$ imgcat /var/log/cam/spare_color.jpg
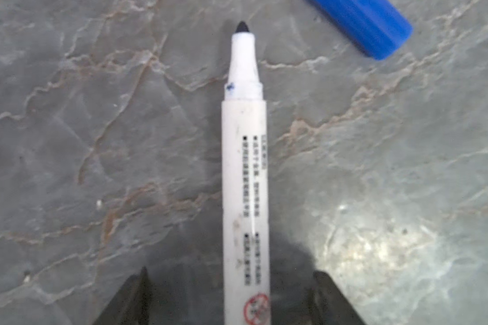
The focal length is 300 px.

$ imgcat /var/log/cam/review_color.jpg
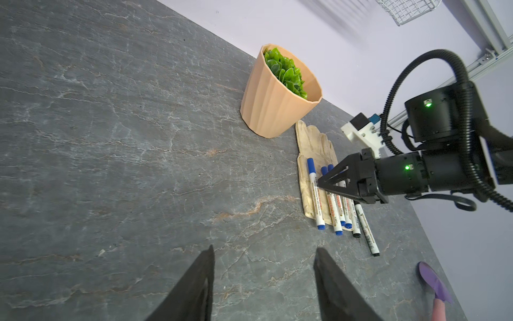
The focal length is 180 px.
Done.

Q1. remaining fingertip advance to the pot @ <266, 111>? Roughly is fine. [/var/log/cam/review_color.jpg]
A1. 10 inches

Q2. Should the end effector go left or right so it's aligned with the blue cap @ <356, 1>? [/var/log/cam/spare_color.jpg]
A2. right

